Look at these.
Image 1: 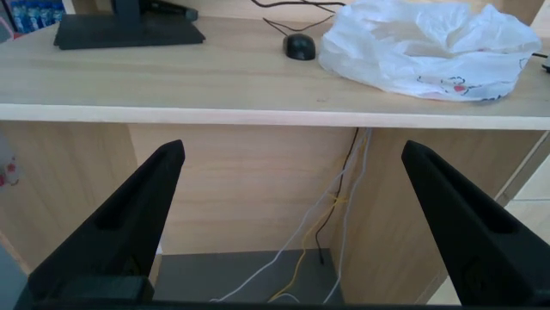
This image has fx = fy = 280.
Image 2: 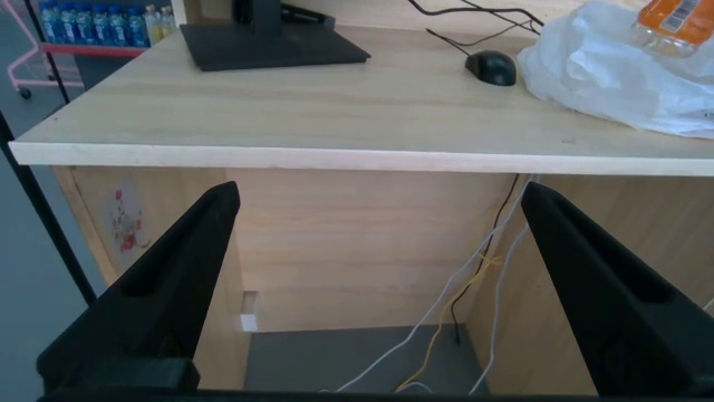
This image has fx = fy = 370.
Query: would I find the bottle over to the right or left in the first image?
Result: Left
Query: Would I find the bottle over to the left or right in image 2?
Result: Right
